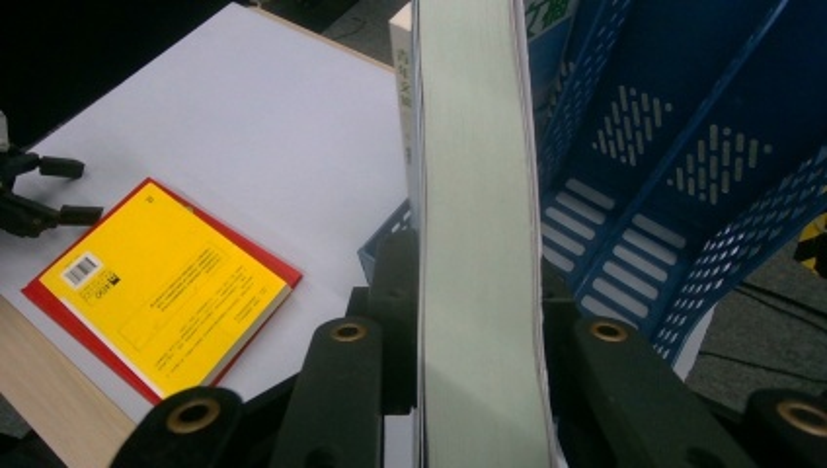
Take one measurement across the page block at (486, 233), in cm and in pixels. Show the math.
Actual size: about 2.1 cm
Endpoints: (420, 237), (539, 230)
Size in the image = sqrt((539 - 420)^2 + (237 - 230)^2) = 119 px
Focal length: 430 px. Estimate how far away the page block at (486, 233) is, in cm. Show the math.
Depth = focal length * actual size / size in the image = 430 * 2.1 / 119 = 7.6 cm
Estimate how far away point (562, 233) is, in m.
0.461
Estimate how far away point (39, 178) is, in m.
0.530
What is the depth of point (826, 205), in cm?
24.3
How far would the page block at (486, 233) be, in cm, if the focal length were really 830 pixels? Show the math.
Depth = focal length * actual size / size in the image = 830 * 2.1 / 119 = 14.6 cm
